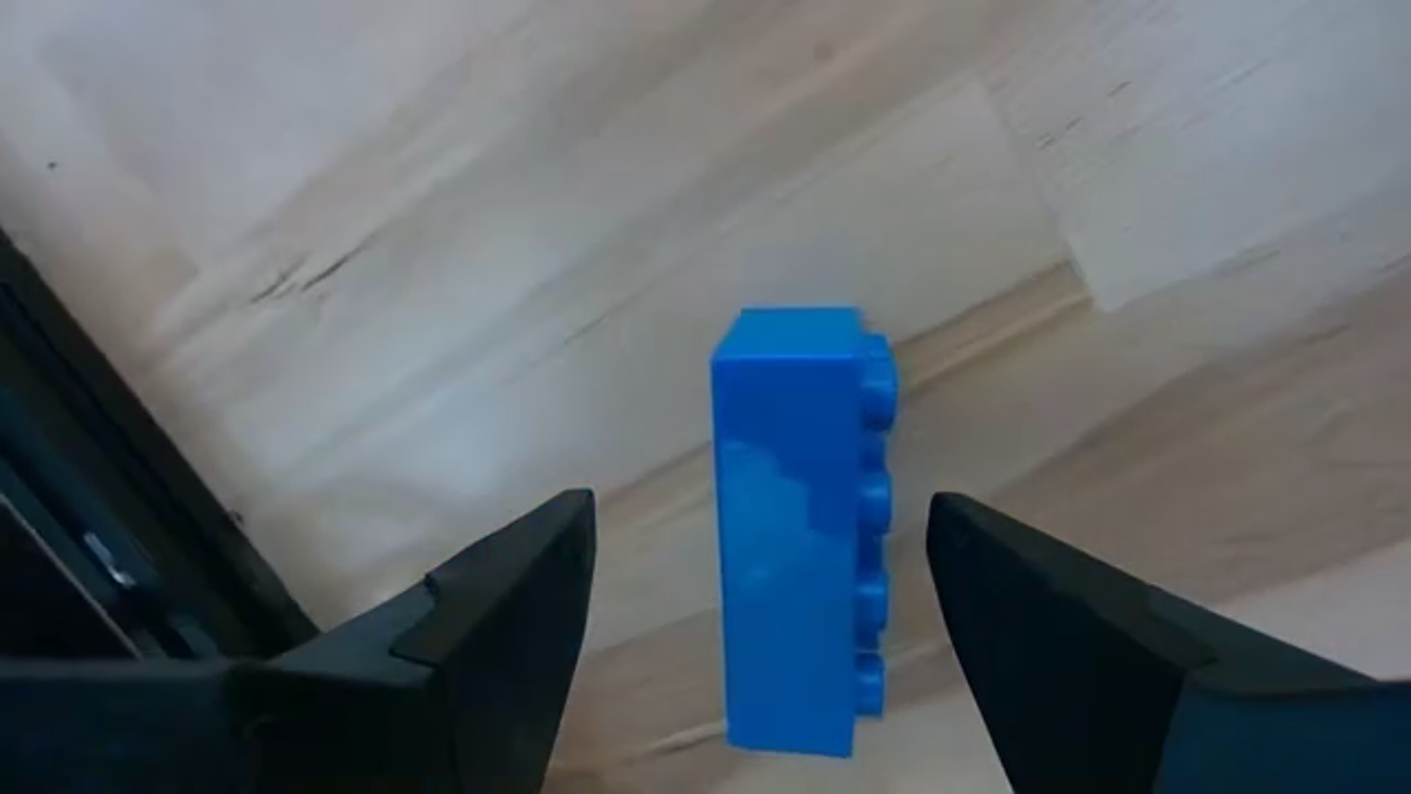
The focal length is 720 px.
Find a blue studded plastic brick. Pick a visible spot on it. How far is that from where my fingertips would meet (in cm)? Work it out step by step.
Where the fingertips would meet: at (777, 528), depth ≈ 11.0 cm
Blue studded plastic brick: at (801, 365), depth ≈ 9.7 cm
Forward = object depth - fingertip depth = 9.7 - 11.0 = -1.3 cm
Right of the fingertips ≈ 0.2 cm
Down from the fingertips ≈ -2.4 cm
Total distance = √(forward² + right² + down²) = √((-1.3)² + 0.2² + (-2.4)²) = 2.7 cm
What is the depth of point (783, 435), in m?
0.101
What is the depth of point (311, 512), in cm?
15.8
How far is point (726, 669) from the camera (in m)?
0.117
